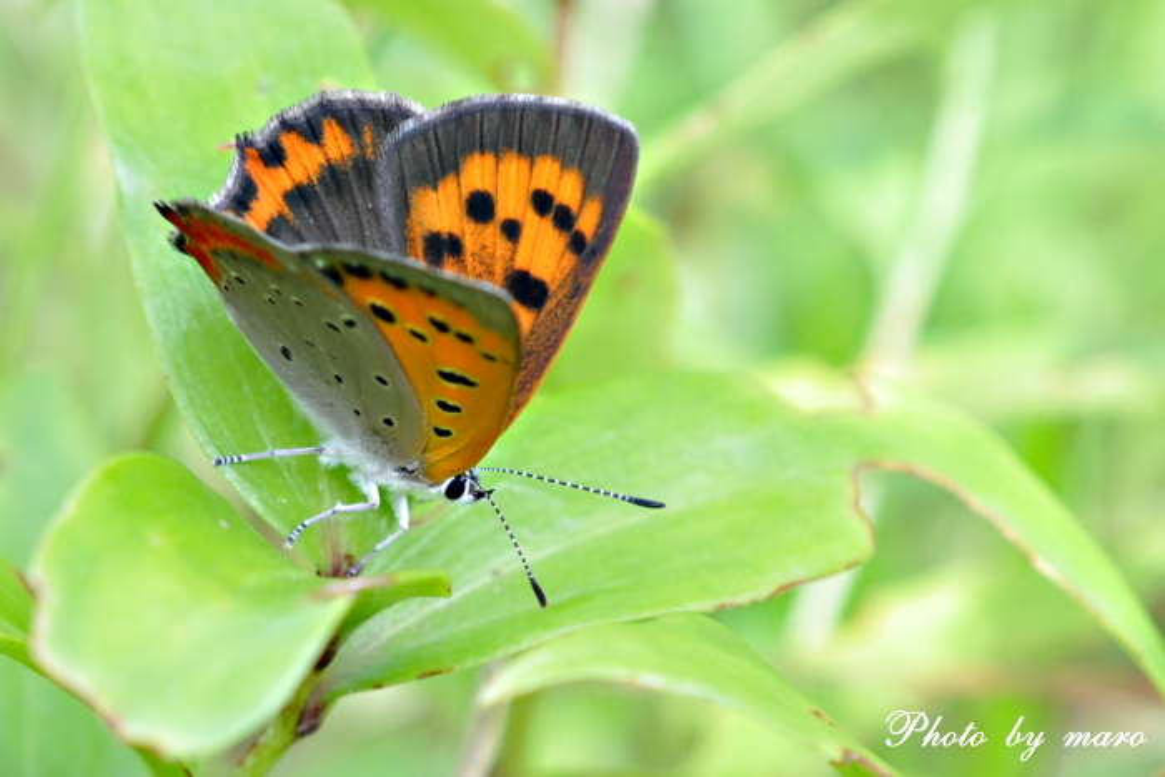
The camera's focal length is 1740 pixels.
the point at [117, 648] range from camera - 7.4 cm
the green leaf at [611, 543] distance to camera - 10.0 cm
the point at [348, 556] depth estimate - 9.7 cm
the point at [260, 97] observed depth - 10.7 cm
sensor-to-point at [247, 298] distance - 10.0 cm
